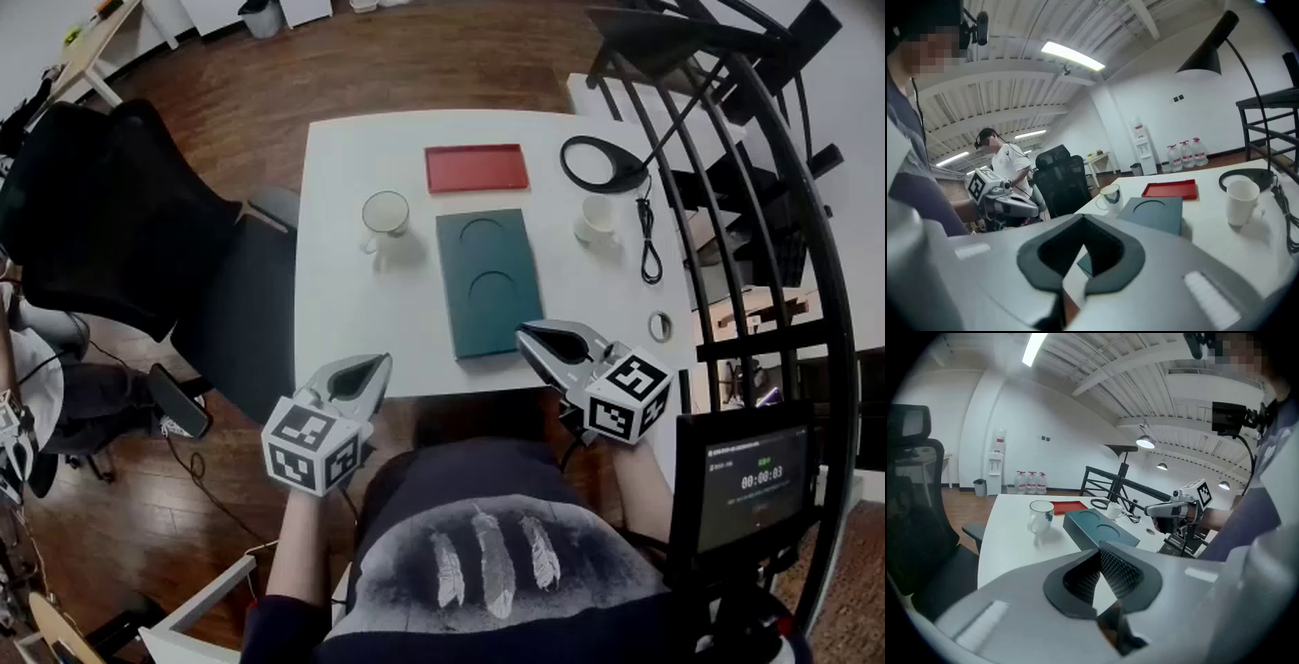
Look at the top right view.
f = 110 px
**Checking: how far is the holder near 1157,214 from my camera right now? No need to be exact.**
0.2m

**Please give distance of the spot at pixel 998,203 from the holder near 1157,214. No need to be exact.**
0.4m

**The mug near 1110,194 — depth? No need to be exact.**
0.4m

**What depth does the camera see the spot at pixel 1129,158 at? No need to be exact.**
2.8m

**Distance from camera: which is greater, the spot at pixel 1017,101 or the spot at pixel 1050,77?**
the spot at pixel 1017,101

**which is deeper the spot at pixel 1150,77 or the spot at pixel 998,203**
the spot at pixel 1150,77

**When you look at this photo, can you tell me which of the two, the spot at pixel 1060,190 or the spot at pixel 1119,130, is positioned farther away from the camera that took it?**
the spot at pixel 1119,130

